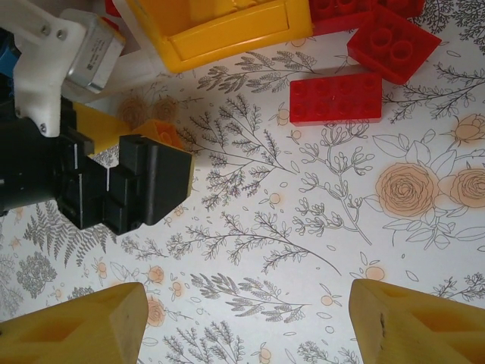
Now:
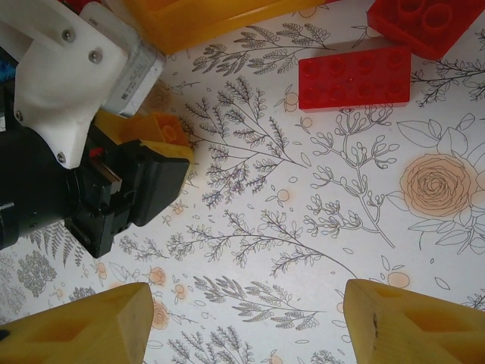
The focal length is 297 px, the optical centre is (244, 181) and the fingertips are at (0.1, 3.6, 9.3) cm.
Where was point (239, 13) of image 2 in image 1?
[242, 41]
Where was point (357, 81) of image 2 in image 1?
[339, 100]
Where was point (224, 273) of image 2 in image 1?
[219, 270]
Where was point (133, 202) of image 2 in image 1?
[138, 192]
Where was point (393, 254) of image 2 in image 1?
[370, 250]
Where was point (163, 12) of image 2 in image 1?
[174, 37]
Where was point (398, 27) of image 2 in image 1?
[371, 57]
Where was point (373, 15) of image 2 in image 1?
[351, 47]
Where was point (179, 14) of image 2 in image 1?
[190, 39]
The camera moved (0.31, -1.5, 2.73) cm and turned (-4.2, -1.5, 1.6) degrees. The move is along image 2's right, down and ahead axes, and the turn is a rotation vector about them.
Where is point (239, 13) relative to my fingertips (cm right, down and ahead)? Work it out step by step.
Same point in image 1: (242, 41)
Lens distortion: small
With the camera's turn undone = (242, 41) rotated by (4.2, 1.5, -1.6) degrees = (245, 13)
Parallax in x = 245 - 239 = 6 px, too small to triangulate
Depth ≈ 18.5 cm
Right of the camera = (x - centre x) × depth / focal length = (239 - 244) × 18.5 / 297 = -0.3 cm
Down from the camera = (y - centre y) × depth / focal length = (13 - 181) × 18.5 / 297 = -10.5 cm
From the fingertips = (right, down, depth) - fingertips = (-0.3, -10.5, 18.5) - (0.1, 3.6, 9.3) = (-0.4, -14.1, 9.2) cm
Is that point where the fingertips would close? no
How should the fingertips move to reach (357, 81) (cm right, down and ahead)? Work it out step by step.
Same point in image 1: (339, 100)
Lens distortion: small, but there's too little parallax to triangulate reliably
Depth ≈ 17.3 cm
Right of the camera = (x - centre x) × depth / focal length = (357 - 244) × 17.3 / 297 = 6.6 cm
Down from the camera = (y - centre y) × depth / focal length = (81 - 181) × 17.3 / 297 = -5.8 cm
From the fingertips = (right, down, depth) - fingertips = (6.6, -5.8, 17.3) - (0.1, 3.6, 9.3) = (6.5, -9.4, 8.0) cm
Is that point where the fingertips would close? no
